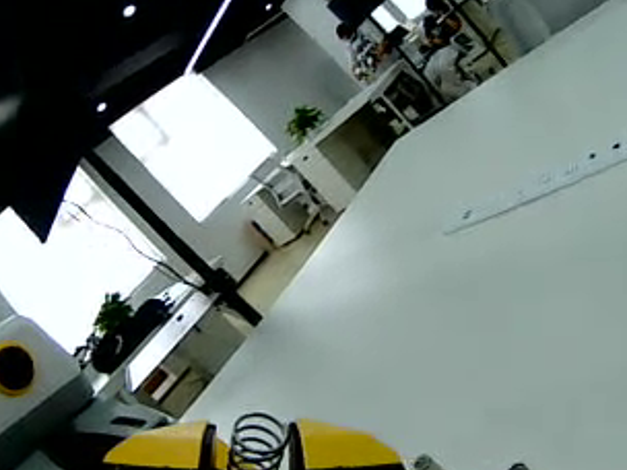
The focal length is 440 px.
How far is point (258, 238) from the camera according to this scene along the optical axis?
5311 mm

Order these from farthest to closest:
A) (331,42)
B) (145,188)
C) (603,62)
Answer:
(331,42) > (145,188) > (603,62)

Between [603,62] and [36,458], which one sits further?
[603,62]

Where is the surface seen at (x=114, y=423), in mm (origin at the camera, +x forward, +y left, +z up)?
(188, 97, -96)

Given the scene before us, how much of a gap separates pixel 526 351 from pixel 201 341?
279.7 centimetres

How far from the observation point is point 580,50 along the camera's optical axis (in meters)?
0.642

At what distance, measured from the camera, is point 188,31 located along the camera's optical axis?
4.600 m

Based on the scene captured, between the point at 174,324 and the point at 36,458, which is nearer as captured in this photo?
the point at 36,458

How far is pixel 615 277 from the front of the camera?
0.922ft

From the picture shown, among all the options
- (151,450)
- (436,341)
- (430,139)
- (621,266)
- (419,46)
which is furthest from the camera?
(419,46)

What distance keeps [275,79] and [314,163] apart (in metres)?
2.197

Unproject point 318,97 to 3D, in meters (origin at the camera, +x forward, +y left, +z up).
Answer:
(5.797, -0.099, 1.879)

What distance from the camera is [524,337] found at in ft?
1.054

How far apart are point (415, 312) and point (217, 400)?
1.305 ft

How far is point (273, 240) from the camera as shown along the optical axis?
209.81 inches

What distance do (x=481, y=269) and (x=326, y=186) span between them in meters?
3.741

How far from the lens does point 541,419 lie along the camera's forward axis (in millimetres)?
246

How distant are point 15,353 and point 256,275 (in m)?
4.795

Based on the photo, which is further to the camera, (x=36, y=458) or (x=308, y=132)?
(x=308, y=132)

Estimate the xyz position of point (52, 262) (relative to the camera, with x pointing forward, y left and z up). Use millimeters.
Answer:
(3970, 2708, -313)

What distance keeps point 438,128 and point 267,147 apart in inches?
188.07

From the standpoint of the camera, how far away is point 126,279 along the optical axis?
4.328 meters

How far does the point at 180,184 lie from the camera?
5.024 m
